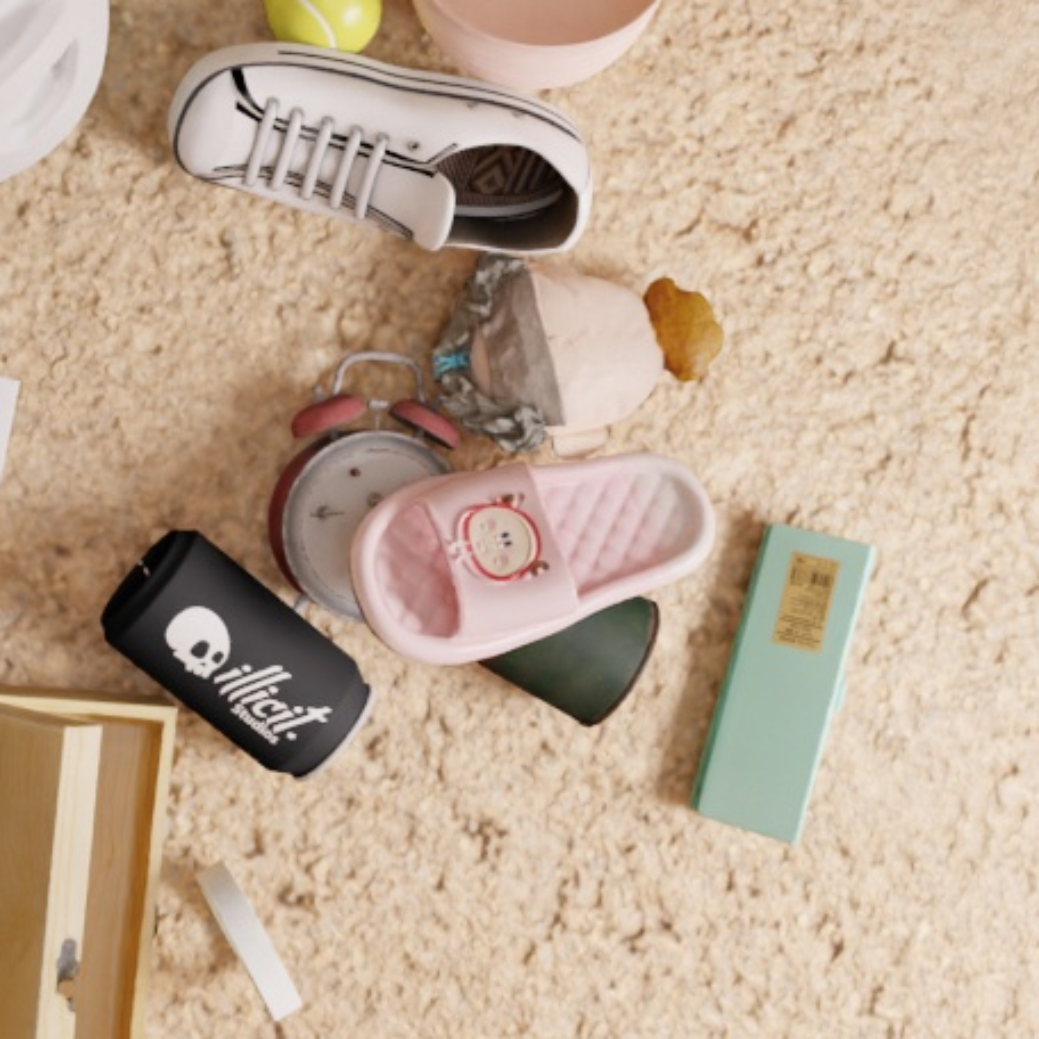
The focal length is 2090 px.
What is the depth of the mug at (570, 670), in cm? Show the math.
Edge pixels: (492, 673), (655, 604)
Actual span across the view ≈ 10.4 cm
Span in the image = √((655 − 492)² + (673 − 604)²) = 177 px
Depth = focal length × actual span ÷ span in the image = 2090 × 10.4 ÷ 177 = 122.8 cm
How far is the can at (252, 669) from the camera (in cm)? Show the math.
Edge pixels: (130, 569), (344, 745)
Actual span across the view ≈ 15.5 cm
Span in the image = √((344 − 130)² + (745 − 569)²) = 277 px
Depth = focal length × actual span ÷ span in the image = 2090 × 15.5 ÷ 277 = 116.9 cm
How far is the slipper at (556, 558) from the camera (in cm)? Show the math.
Edge pixels: (357, 602), (703, 487)
Actual span across the view ≈ 20.1 cm
Span in the image = √((703 − 357)² + (602 − 487)²) = 365 px
Depth = focal length × actual span ÷ span in the image = 2090 × 20.1 ÷ 365 = 115.1 cm
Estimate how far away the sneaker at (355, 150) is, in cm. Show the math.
Edge pixels: (171, 102), (592, 195)
Actual span across the view ≈ 23.8 cm
Span in the image = √((592 − 171)² + (195 − 102)²) = 431 px
Depth = focal length × actual span ÷ span in the image = 2090 × 23.8 ÷ 431 = 115.4 cm
